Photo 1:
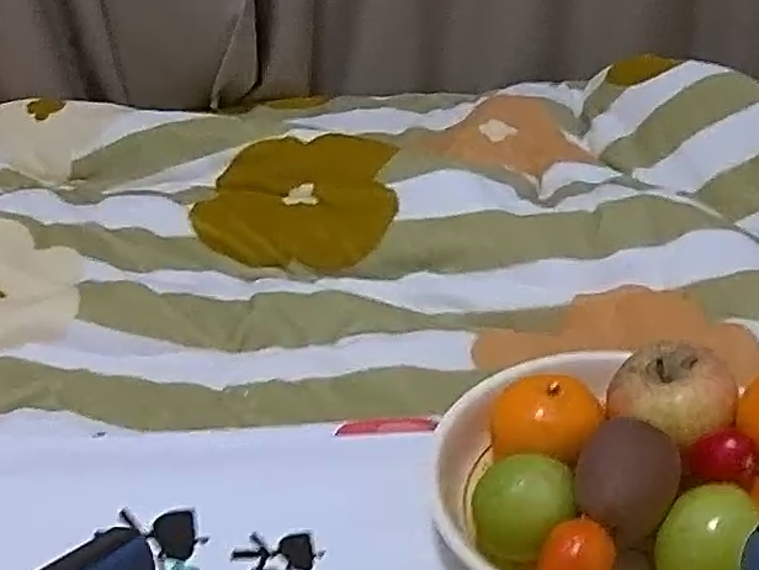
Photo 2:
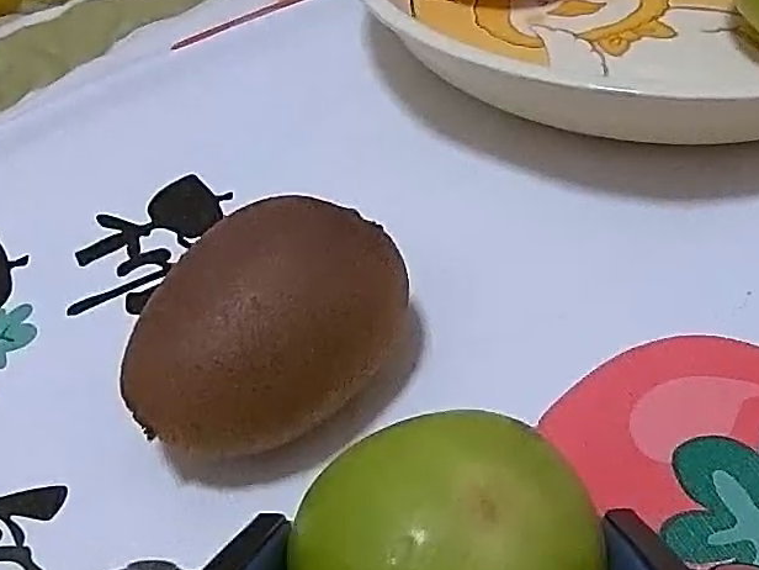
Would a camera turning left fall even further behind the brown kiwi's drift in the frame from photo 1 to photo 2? no
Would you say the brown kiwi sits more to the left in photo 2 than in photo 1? yes
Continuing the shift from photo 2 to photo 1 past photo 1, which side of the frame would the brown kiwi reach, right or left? right
